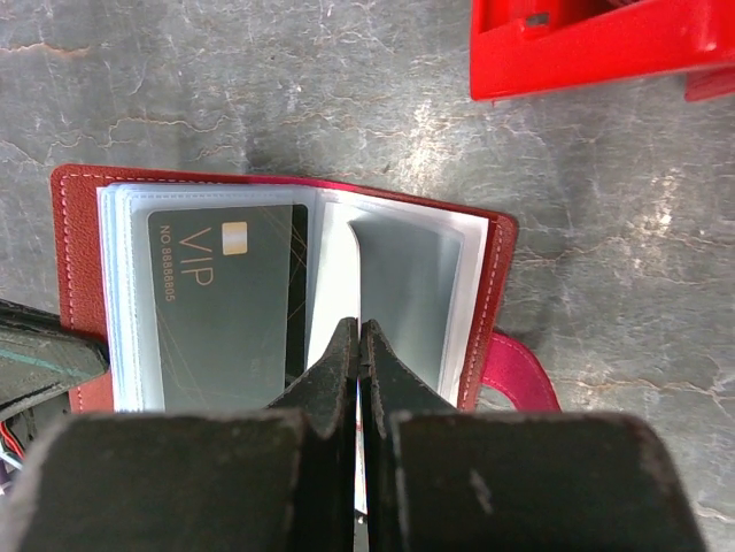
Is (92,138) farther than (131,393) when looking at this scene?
Yes

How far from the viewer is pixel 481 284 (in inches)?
6.17

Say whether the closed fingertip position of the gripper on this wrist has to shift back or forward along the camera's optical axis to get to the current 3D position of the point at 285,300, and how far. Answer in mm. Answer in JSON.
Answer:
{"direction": "forward", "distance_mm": 35}

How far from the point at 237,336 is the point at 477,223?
9.7 cm

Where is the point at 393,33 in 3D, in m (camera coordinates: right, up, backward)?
(0.009, 0.080, -0.148)

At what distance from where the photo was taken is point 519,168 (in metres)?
0.144

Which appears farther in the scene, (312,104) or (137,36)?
(137,36)

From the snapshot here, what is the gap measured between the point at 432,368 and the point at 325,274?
0.057 m

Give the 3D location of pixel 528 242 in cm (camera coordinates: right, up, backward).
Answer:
(5.4, 1.2, -14.9)

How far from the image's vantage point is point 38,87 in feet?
0.734

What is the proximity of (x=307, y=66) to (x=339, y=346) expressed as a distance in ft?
0.348

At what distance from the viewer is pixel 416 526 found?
0.100 ft

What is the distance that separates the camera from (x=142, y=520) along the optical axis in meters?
0.030

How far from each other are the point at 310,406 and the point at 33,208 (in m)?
0.255

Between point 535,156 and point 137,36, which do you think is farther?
point 137,36

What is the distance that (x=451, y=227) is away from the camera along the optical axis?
0.156 metres

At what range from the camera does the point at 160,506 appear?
3.0 cm

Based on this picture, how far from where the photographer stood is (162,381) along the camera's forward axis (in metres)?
0.152

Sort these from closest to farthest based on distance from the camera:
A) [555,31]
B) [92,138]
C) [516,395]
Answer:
[555,31] < [516,395] < [92,138]

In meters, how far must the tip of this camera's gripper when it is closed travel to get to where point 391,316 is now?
0.028

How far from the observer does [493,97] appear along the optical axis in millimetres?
107

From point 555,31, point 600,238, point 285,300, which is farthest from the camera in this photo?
point 285,300

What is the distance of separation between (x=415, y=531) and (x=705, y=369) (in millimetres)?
149

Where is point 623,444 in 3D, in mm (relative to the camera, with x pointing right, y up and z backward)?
(19, -12, -33)

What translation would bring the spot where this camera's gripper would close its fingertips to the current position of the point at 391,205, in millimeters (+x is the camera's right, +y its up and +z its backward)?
(11, 44, -15)

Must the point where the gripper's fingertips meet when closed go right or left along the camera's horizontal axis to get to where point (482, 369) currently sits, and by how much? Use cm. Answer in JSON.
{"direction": "right", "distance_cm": 4.6}
